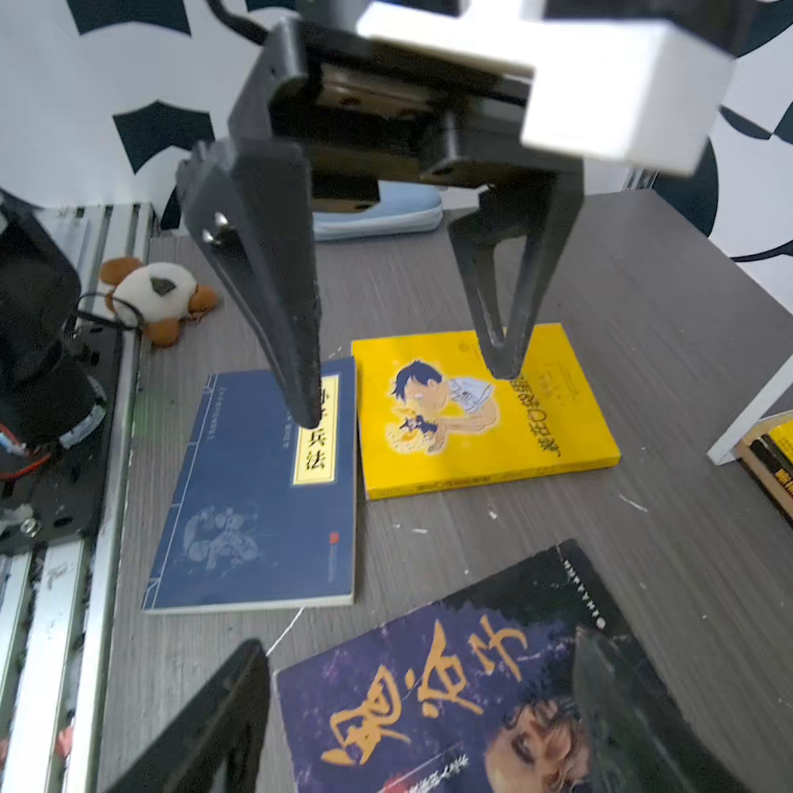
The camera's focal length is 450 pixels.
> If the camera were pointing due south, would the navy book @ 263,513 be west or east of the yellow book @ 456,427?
East.
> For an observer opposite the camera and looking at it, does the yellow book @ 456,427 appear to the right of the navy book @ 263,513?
No.
